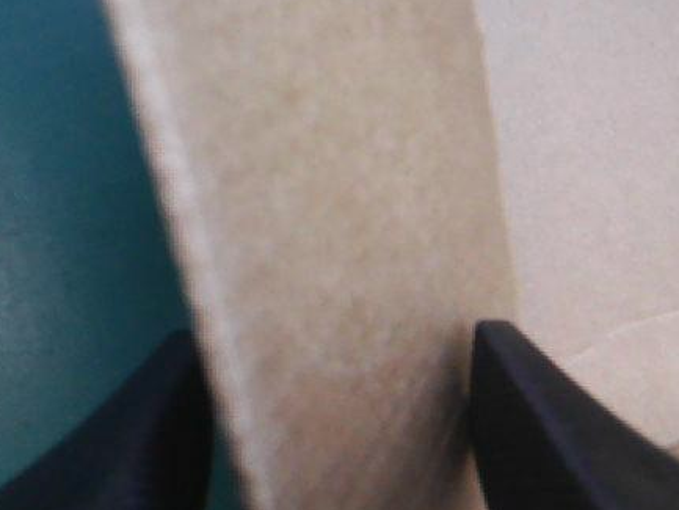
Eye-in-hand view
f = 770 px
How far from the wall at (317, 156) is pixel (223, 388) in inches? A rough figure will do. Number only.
1
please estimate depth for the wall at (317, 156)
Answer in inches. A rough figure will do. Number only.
4
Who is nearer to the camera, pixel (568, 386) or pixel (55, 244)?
pixel (568, 386)
